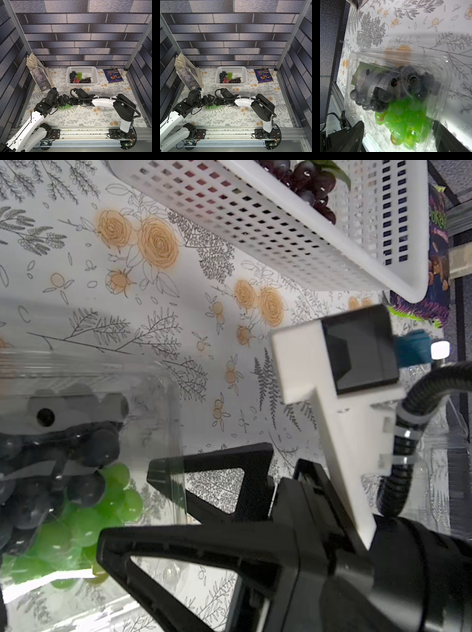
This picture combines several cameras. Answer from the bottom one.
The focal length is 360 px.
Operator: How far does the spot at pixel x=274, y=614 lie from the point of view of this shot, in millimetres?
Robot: 126 millimetres
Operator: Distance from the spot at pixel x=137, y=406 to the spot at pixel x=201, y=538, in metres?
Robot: 0.148 metres
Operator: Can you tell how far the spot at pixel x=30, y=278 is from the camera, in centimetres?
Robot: 21.2 centimetres
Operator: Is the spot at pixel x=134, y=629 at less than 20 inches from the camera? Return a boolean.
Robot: True
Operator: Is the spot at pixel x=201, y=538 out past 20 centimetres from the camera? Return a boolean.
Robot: False
